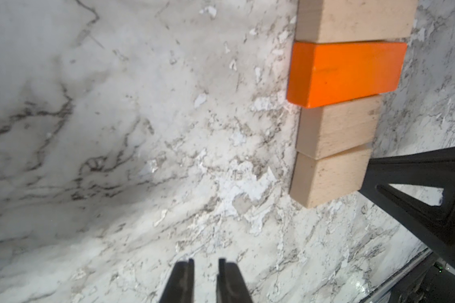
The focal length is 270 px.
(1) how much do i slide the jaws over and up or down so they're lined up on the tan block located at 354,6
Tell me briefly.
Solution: Move 2.9 inches to the right and 2.9 inches up.
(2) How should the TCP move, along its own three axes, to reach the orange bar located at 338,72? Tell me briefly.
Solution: 2.7 inches to the right, 1.8 inches up and 2.8 inches forward from the fingertips.
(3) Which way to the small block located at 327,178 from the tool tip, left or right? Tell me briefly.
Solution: Right, that's it.
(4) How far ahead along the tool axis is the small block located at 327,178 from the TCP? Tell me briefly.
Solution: 2.5 inches.
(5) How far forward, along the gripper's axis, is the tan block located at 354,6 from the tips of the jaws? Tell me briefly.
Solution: The tan block located at 354,6: 3.1 inches.
